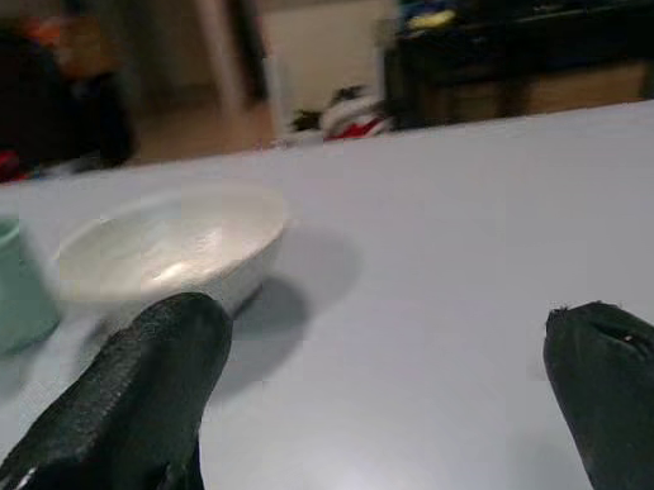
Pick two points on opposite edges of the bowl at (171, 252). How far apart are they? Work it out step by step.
True size ≈ 14.8 cm
Edges: (55, 268), (282, 238)
Size in pixels = √((282 − 55)² + (268 − 238)²) = 229 px
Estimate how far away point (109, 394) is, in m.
0.064
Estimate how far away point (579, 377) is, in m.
0.087
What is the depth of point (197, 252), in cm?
39.8
